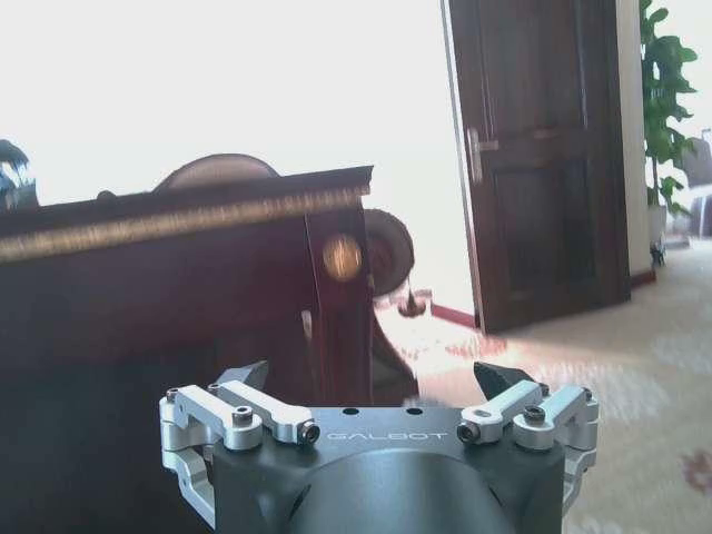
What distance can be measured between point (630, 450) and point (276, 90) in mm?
2463

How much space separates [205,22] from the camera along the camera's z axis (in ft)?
8.005

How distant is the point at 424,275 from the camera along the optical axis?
2.618 m

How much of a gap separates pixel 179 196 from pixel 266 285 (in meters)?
0.124

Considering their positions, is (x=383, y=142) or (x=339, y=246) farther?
(x=383, y=142)

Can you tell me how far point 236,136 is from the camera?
2.554 m

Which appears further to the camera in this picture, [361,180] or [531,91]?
[531,91]

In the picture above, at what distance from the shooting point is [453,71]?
6.333 ft

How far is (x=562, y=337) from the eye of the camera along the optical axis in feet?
6.412

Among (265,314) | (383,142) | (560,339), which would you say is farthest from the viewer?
(383,142)

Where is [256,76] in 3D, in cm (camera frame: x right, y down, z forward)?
(-56.5, -115.4, 256.8)

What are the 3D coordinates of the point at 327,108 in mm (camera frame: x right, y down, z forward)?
(-150, -1022, 2736)

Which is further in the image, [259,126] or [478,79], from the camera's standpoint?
[259,126]

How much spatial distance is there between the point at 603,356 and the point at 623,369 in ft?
0.445

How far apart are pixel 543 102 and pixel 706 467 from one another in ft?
5.220

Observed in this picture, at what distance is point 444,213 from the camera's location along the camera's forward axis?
2279 mm

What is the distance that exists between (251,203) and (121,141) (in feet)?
7.531

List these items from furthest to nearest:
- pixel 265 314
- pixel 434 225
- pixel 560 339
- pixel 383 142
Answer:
1. pixel 383 142
2. pixel 434 225
3. pixel 560 339
4. pixel 265 314

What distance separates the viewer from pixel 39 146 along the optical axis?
2.183 metres

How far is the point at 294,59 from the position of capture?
264.1 centimetres

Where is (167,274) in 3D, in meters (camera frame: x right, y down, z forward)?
(-0.180, 0.004, 0.422)

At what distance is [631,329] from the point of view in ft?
6.299

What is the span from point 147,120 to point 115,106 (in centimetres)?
16.8
